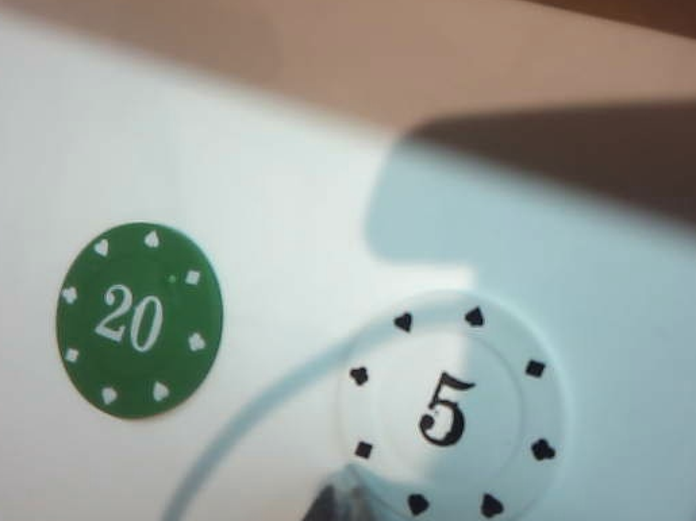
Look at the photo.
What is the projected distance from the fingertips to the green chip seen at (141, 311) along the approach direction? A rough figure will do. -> The green chip seen at (141, 311) is 4 centimetres ahead.
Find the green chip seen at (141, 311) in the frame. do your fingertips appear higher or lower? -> In the frame, the fingertips appear lower than the green chip seen at (141, 311).
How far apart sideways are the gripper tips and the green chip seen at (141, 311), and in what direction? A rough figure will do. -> About 4 centimetres to the left, I think.
